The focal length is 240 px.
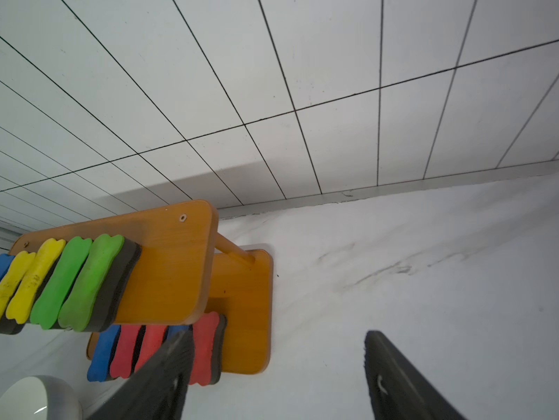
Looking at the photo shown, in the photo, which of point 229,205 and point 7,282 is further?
point 229,205

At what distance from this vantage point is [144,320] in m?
0.179

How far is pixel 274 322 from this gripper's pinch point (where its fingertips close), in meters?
0.210

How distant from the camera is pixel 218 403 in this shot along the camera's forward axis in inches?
10.57

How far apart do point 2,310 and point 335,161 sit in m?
0.380

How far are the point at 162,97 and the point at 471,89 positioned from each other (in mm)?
301

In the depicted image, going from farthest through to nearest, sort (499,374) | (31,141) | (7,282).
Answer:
(31,141), (7,282), (499,374)

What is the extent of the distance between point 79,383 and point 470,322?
0.511 meters

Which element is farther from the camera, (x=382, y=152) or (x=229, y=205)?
(x=229, y=205)

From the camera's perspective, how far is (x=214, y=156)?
31.9 centimetres

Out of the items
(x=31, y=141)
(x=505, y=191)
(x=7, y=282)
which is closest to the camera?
(x=7, y=282)

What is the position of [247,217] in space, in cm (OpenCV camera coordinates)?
(-5.3, 1.2, 38.3)

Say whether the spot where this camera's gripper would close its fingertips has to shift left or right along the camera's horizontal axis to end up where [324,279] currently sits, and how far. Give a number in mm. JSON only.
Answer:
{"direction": "right", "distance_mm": 56}

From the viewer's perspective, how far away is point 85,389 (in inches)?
13.16

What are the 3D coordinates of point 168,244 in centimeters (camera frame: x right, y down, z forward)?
(-9.7, 2.8, 20.5)

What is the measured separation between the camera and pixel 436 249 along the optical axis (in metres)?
0.267

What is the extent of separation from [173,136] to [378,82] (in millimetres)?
238

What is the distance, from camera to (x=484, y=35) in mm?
178

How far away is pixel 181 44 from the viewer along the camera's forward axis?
21.1cm

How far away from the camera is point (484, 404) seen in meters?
0.200

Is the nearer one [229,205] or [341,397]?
[341,397]

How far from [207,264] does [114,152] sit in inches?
9.51

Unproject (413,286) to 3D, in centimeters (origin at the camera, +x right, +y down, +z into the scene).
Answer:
(14.6, 7.8, 25.7)

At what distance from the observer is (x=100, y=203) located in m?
0.424

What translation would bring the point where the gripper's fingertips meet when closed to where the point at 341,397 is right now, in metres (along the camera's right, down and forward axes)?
(0.062, 0.123, 0.139)

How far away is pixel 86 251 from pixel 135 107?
150 millimetres

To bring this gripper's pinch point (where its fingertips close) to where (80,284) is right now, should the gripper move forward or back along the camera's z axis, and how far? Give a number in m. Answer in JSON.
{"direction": "forward", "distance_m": 0.101}
